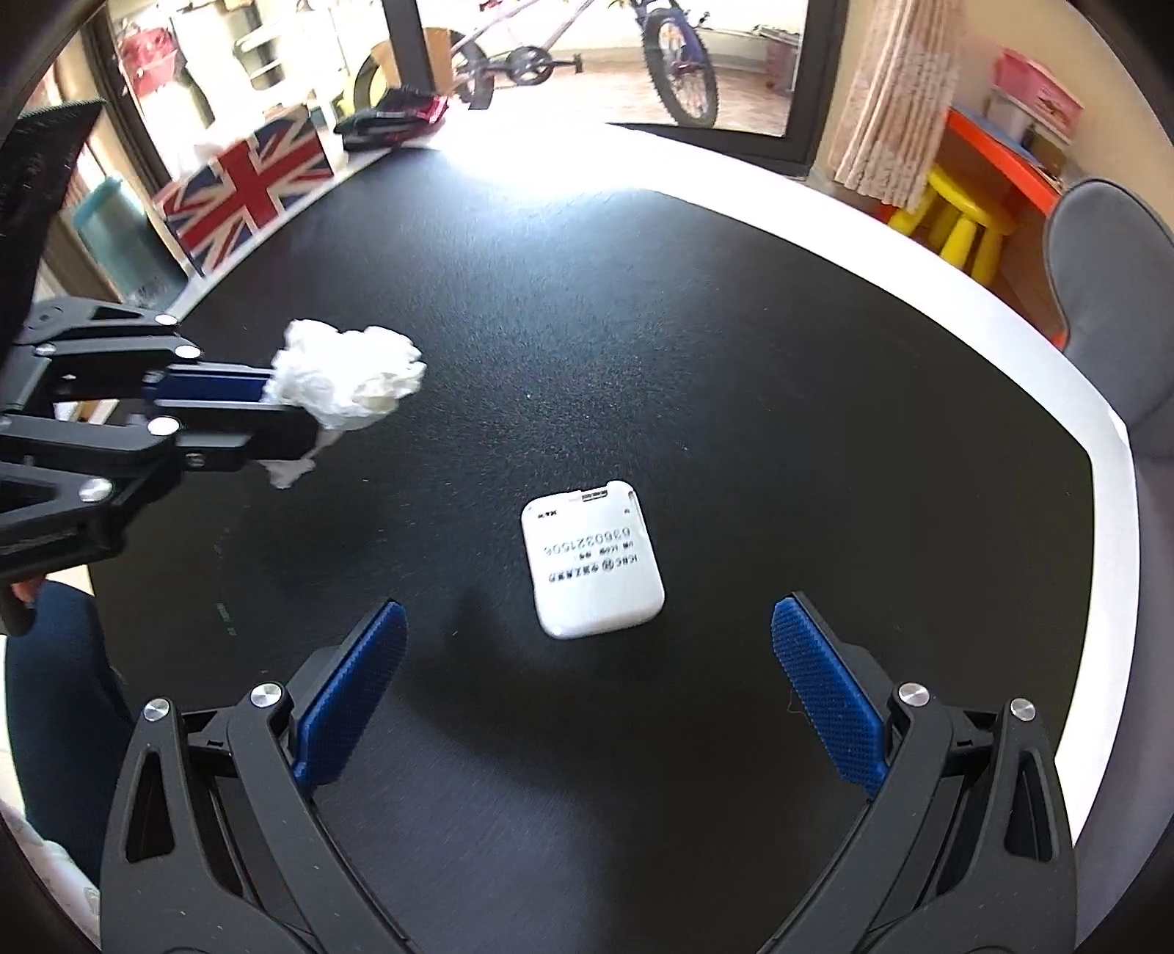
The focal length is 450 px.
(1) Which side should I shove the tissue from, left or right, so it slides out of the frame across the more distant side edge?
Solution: left
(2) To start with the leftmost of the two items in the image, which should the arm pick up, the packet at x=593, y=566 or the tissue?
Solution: the tissue
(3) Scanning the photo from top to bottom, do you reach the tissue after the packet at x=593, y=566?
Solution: no
